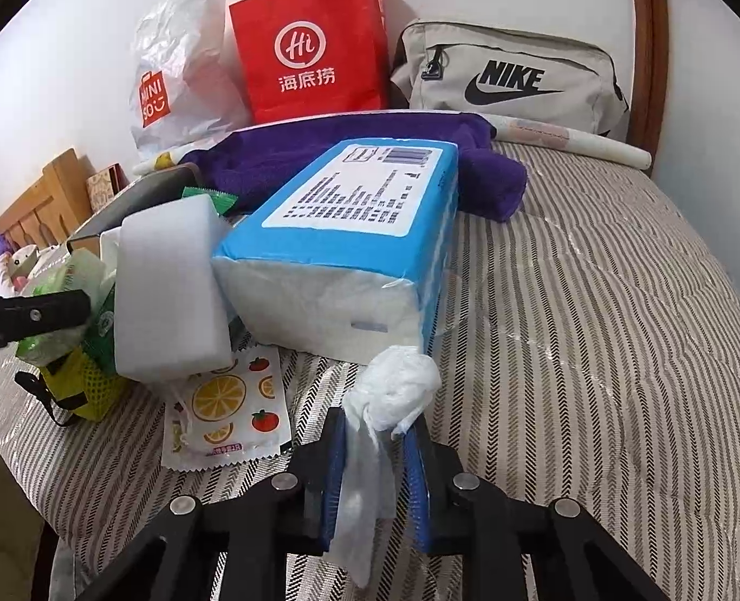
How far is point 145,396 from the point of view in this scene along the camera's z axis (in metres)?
0.150

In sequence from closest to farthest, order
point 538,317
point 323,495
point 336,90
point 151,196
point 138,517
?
point 323,495
point 138,517
point 538,317
point 151,196
point 336,90

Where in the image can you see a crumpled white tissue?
[396,387]

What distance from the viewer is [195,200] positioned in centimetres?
13.9

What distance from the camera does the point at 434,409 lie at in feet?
0.434

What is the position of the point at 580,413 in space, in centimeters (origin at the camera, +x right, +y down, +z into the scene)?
(9.3, 4.8, 12.0)

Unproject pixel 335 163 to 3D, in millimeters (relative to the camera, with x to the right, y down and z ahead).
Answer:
(-20, -82, 186)

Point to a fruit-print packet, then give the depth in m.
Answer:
(222, 414), 0.139 m

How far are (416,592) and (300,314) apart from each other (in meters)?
0.117

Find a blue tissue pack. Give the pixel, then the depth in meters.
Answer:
(347, 235), 0.123 meters

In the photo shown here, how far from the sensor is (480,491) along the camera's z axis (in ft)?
0.216

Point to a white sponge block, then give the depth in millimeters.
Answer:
[168, 289], 122 millimeters

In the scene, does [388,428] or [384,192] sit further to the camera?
[384,192]

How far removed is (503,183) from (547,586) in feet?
0.773

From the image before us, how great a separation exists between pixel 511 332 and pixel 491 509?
0.370 ft

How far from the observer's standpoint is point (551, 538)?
0.163 feet

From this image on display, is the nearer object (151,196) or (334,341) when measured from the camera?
(334,341)

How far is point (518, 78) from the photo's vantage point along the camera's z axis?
35.5cm

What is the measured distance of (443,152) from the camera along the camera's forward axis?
193 mm

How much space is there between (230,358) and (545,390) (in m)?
0.137

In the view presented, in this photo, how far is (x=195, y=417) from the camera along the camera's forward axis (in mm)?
138
